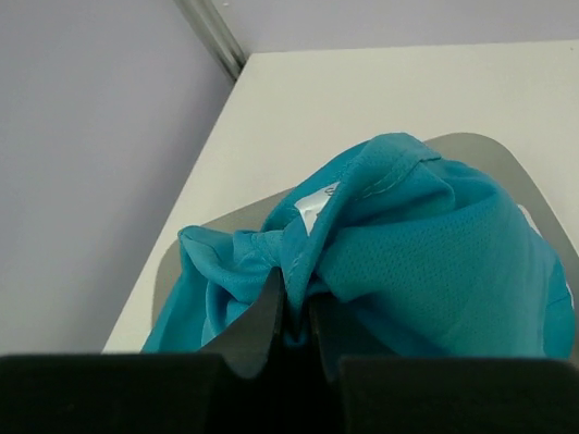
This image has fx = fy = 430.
Relative to the camera, is the point at [525, 343] nearer than the point at [377, 242]? (yes/no)

no

I'd like the distance from the camera to the pale bin located at [487, 157]. Reply in plain English.

30.8 centimetres from the camera.

From where the camera stands, is the point at [232, 37] or the point at [120, 47] closer? Reply in plain English.

Closer: the point at [120, 47]

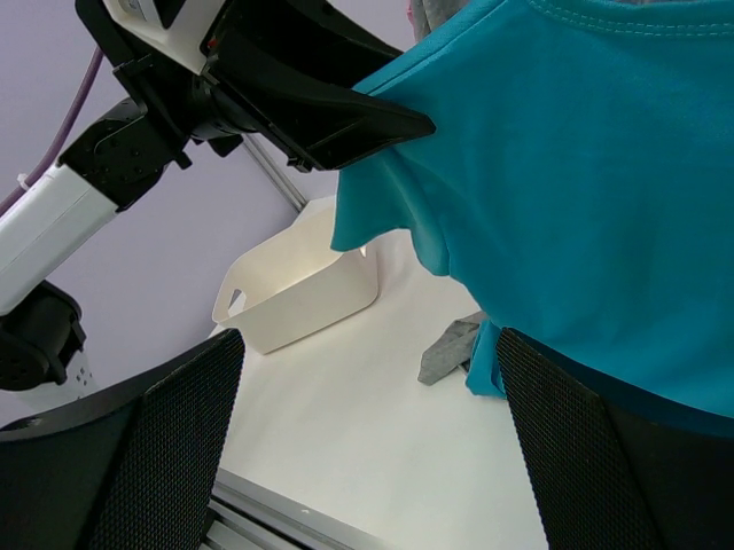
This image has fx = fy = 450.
Relative to the camera, is the shirt located at [596, 172] nearer than the point at [207, 406]? (yes/no)

no

I'd like the distance from the camera to the point at [564, 269]. Reply in plain English.

31.1 centimetres from the camera.

From where the camera stands, is the point at [656, 407] or the point at [202, 257] closer? Reply in plain English.

Closer: the point at [656, 407]

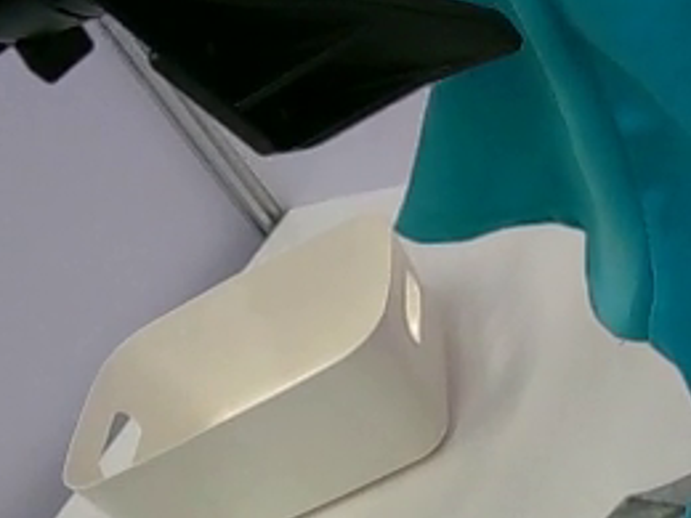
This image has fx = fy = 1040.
Relative to the camera, is the point at [232, 354] nearer than the point at [89, 184]? (yes/no)

yes

I'd like the distance from the camera to the point at [498, 500]. Reply in plain English.

67.5 centimetres from the camera.

From where the camera stands, is the point at [261, 203] or the point at [277, 386] closer? Reply in plain English.

Closer: the point at [277, 386]

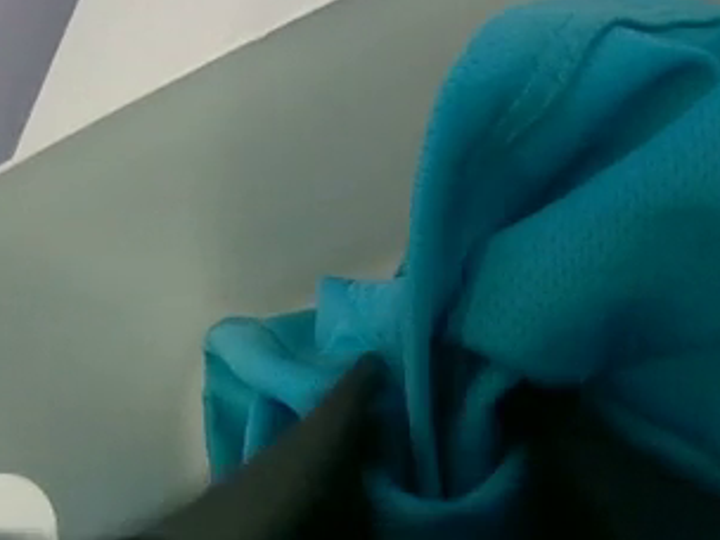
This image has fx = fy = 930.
Relative to the camera, is the point at [148, 140] nearer than the point at [638, 500]? (yes/no)

no

I'd like the distance from the camera to the point at [709, 285]. Reply in plain English.

11.5 centimetres from the camera.

From where the camera stands, is the point at [458, 195] or the point at [377, 188] closer? Reply in plain English.

Closer: the point at [458, 195]

